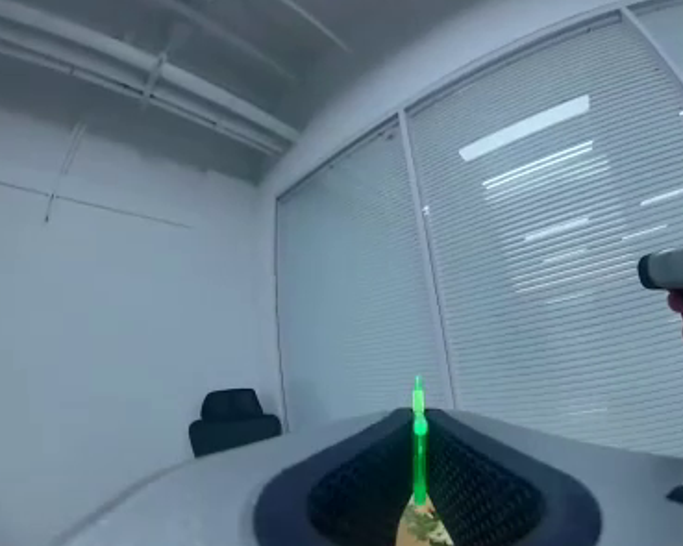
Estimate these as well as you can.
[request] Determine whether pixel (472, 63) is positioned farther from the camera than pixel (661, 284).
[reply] yes
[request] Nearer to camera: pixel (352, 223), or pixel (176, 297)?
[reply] pixel (352, 223)
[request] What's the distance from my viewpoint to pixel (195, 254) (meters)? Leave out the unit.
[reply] 1.81
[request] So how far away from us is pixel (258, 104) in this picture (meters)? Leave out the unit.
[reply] 2.26
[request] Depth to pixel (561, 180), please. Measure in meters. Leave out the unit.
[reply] 0.71
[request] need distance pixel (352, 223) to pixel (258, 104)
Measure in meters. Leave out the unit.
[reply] 1.67
